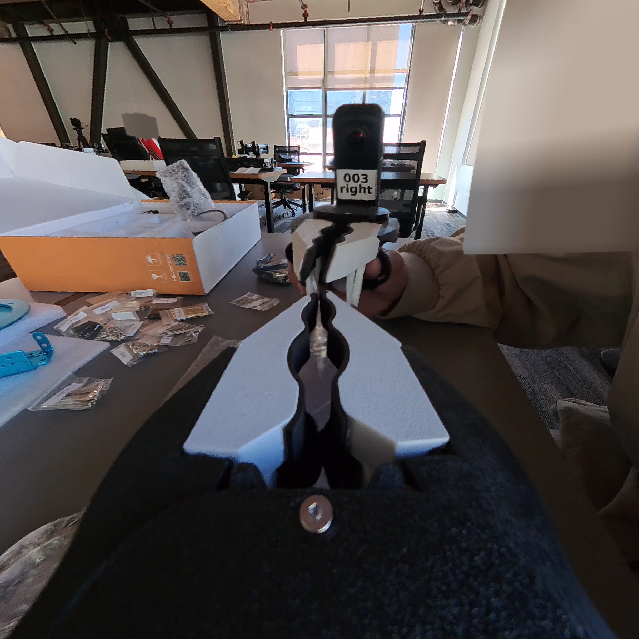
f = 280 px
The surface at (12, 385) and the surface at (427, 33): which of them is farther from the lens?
the surface at (427, 33)

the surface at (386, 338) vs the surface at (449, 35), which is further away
the surface at (449, 35)

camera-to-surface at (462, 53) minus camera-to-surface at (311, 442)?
roughly 4.29 meters

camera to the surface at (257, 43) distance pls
roughly 5.01 meters

